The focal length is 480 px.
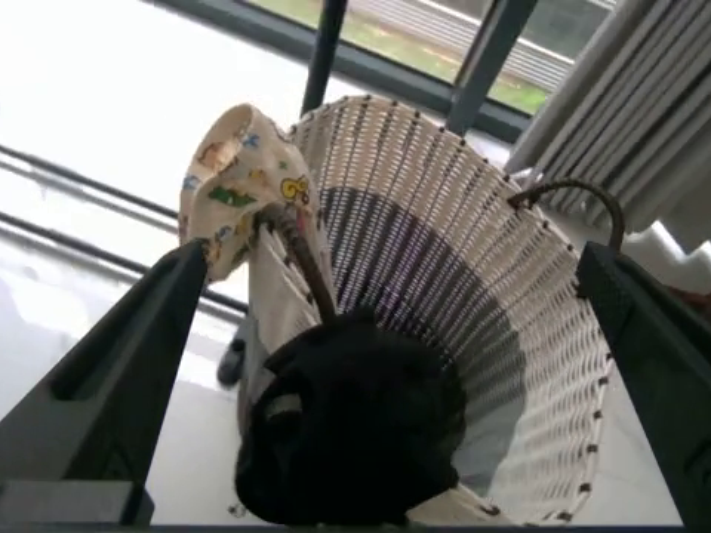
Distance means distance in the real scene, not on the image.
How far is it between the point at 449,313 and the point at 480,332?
63 mm

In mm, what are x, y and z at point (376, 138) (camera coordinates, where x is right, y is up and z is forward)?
(32, 183, 684)

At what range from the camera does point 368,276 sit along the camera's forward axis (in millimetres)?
824

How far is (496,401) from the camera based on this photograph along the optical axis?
2.084 feet

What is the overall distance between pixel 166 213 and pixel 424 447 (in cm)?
77.0

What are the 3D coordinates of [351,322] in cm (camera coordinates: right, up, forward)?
(-0.2, -4.1, 36.0)

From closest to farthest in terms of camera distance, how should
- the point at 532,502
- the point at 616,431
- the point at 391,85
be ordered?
the point at 532,502, the point at 616,431, the point at 391,85

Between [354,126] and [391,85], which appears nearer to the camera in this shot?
[354,126]

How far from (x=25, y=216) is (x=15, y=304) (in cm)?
18.9

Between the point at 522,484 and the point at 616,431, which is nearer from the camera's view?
the point at 522,484

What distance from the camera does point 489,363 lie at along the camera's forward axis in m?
0.677

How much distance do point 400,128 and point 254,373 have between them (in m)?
0.382

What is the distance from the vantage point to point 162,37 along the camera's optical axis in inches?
50.88

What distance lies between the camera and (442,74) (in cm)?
140.5

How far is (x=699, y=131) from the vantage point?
1082 millimetres

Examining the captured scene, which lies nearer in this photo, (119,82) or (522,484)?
(522,484)

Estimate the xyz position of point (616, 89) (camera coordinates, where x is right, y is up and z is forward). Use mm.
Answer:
(588, 398, 1071)

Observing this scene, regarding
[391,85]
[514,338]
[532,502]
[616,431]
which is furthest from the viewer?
[391,85]

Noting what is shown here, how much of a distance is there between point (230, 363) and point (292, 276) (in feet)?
1.454

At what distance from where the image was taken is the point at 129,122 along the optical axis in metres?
1.080

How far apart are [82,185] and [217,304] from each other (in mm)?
378

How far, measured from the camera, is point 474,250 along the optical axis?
66.9cm

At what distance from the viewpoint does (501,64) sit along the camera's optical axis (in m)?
1.203
